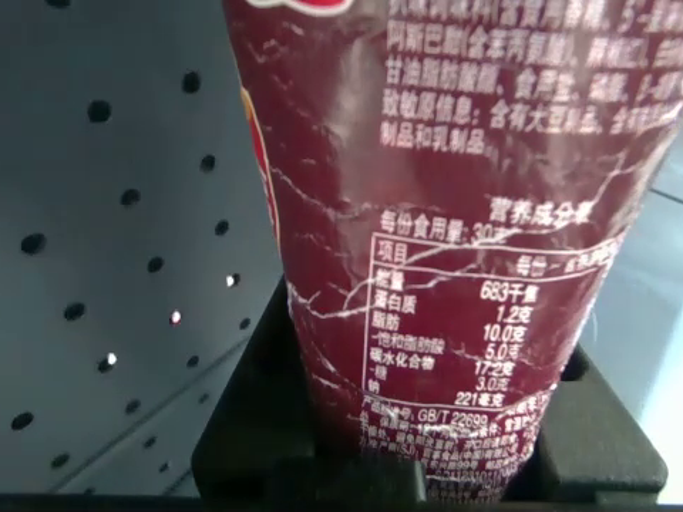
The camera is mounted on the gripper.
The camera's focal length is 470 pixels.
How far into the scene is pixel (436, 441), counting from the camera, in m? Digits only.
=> 0.069
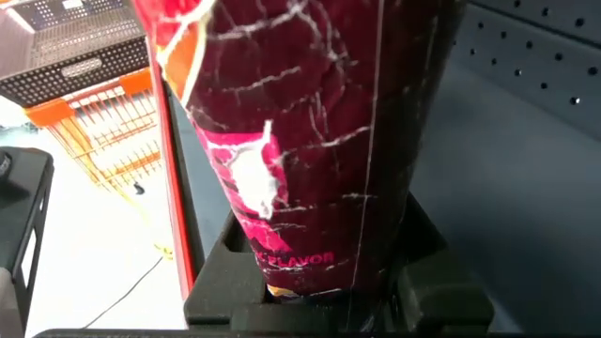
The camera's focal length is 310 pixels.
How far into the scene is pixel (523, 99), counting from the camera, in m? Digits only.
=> 0.264
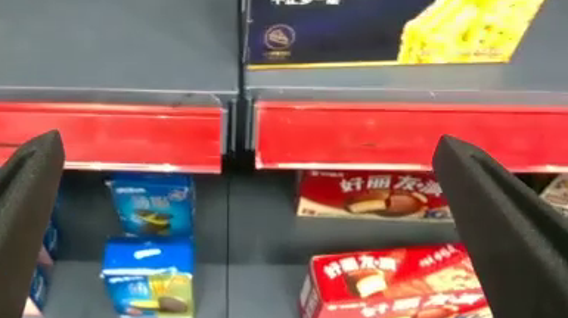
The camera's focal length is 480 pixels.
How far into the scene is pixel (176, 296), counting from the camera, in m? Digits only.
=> 0.551
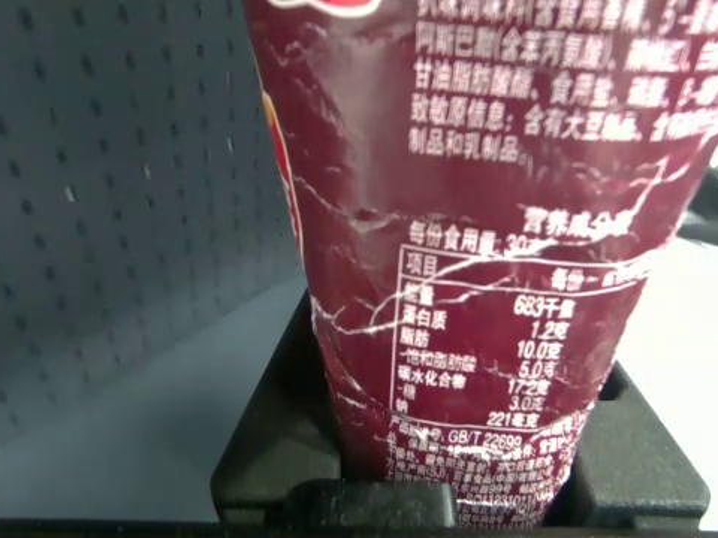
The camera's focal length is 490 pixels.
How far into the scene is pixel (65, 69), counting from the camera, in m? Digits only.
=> 0.286
